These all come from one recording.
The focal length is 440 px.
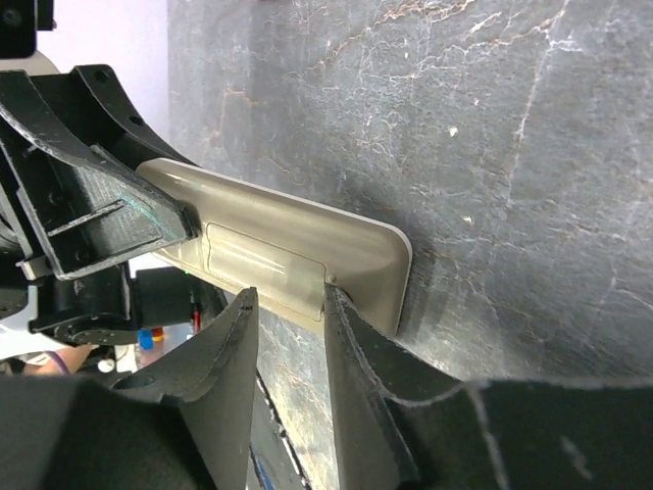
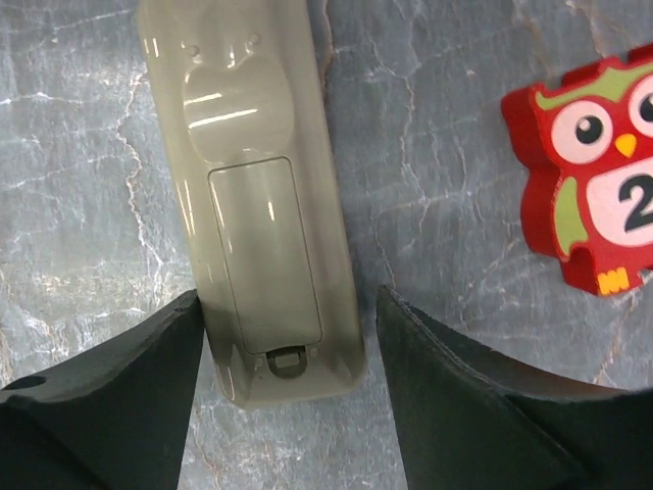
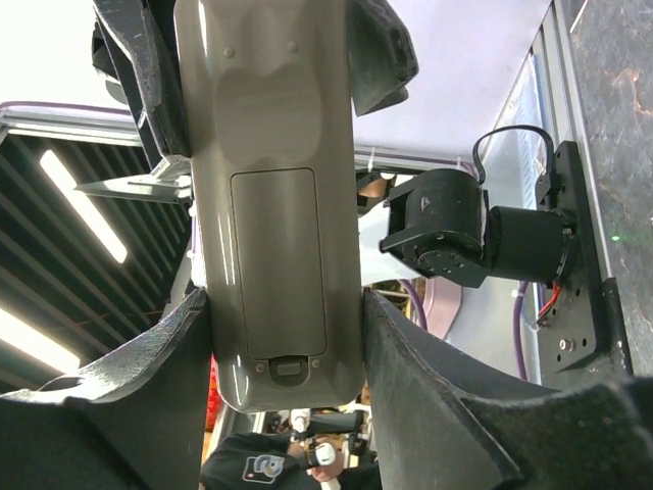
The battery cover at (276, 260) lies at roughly 13 cm from the camera.
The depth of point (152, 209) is 402 cm.
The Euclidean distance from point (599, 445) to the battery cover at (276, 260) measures 10 cm.
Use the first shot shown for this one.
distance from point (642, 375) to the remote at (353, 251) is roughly 8 cm
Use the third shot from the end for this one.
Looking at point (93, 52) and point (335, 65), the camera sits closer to point (335, 65).
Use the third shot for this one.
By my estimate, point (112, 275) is 382 cm from the camera.
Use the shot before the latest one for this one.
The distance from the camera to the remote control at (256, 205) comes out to 13 cm.
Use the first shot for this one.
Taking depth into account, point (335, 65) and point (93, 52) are 53 cm apart.
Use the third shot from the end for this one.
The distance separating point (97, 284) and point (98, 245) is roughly 22 cm.
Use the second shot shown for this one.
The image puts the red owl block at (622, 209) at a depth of 14 cm.
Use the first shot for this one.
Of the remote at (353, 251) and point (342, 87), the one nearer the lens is the remote at (353, 251).
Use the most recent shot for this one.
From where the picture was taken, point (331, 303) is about 13 cm away.
